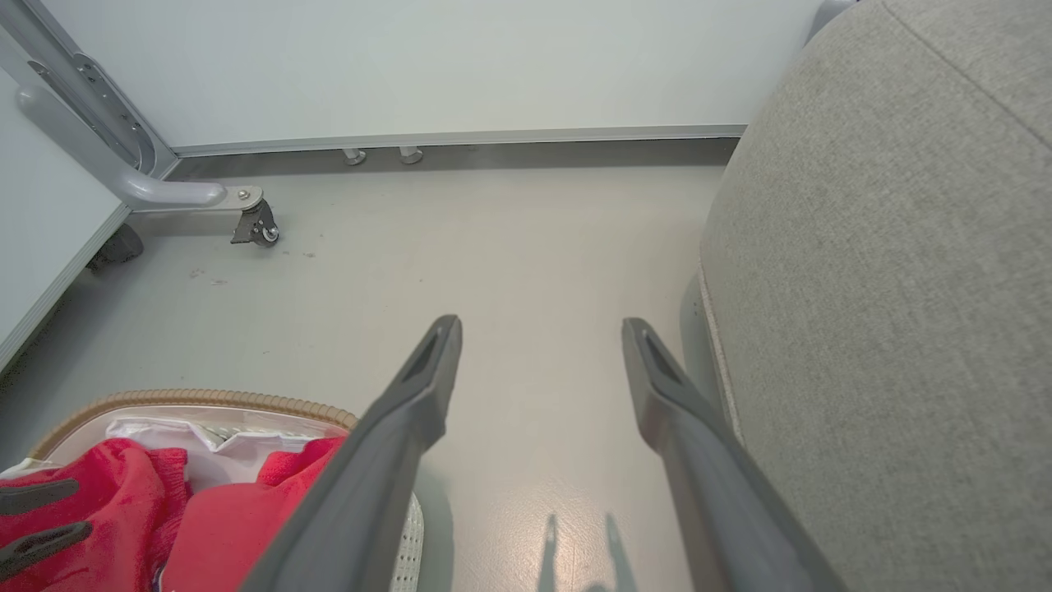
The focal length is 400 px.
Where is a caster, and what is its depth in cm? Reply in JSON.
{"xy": [257, 227], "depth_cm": 56.0}
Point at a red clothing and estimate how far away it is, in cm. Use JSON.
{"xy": [129, 498], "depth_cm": 24.1}
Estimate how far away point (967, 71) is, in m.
0.15
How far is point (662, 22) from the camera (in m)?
0.45
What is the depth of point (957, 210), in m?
0.14
